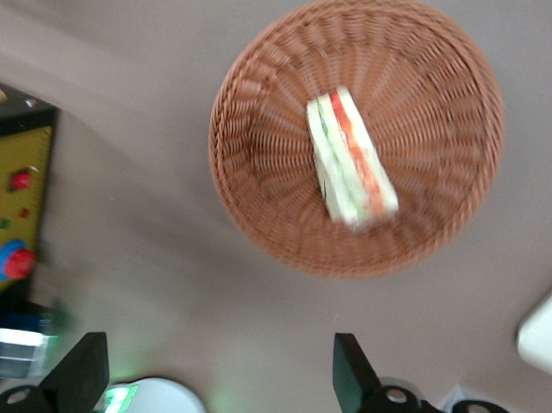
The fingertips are 329 mm off the table.
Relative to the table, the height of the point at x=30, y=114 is 54 mm.
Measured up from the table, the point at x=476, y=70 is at 50 mm.
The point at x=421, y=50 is 24 mm above the table.
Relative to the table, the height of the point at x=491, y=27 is 0 mm.
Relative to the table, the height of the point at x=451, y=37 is 52 mm.
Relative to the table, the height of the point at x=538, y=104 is 0 mm.
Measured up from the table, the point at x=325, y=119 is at 47 mm.
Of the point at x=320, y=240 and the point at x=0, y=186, the point at x=320, y=240 is lower.
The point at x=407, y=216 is 19 mm above the table.
